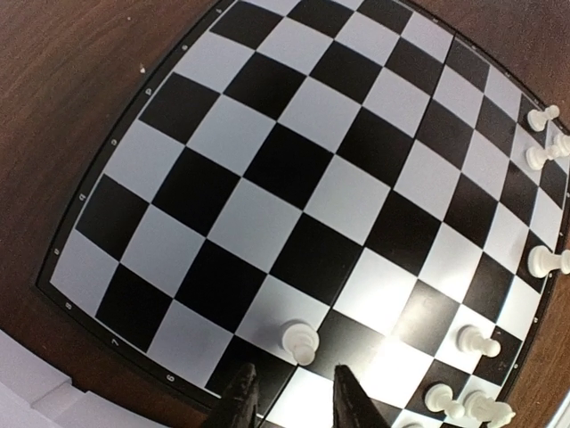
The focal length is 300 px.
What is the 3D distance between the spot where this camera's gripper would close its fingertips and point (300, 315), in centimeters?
3.8

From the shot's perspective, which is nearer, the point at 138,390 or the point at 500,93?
the point at 138,390

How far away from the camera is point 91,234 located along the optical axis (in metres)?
0.123

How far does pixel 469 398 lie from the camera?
0.431 ft

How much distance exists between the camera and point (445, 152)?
0.145m

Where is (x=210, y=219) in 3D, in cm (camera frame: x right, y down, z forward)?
(-3.7, -0.1, 13.0)

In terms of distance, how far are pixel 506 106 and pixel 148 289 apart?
0.775 ft

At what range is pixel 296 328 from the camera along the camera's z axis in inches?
5.03

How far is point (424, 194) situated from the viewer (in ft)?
0.462

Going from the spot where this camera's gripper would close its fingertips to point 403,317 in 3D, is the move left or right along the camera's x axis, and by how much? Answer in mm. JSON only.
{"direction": "right", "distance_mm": 52}

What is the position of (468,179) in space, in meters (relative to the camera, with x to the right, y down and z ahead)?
(0.096, -0.023, 0.145)

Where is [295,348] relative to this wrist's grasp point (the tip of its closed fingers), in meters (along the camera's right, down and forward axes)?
(0.000, 0.002, 0.030)

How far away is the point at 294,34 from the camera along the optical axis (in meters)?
0.144

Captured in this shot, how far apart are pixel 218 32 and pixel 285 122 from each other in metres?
0.069

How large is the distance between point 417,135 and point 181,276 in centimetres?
13.5

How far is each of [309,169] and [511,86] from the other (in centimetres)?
16.5

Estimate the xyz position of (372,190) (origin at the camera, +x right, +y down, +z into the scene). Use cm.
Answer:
(3.8, -1.5, 13.8)

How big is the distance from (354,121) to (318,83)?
1.08 inches

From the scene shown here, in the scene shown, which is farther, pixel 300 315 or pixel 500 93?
pixel 500 93

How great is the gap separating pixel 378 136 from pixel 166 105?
0.353 feet

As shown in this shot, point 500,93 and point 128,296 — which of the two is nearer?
point 128,296

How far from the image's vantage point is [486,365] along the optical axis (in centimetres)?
13.5

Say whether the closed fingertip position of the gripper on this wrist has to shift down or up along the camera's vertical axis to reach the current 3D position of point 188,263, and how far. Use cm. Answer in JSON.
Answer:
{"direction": "up", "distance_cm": 3.5}

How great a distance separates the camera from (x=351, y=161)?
5.46 inches

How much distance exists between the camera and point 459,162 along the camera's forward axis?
145 millimetres
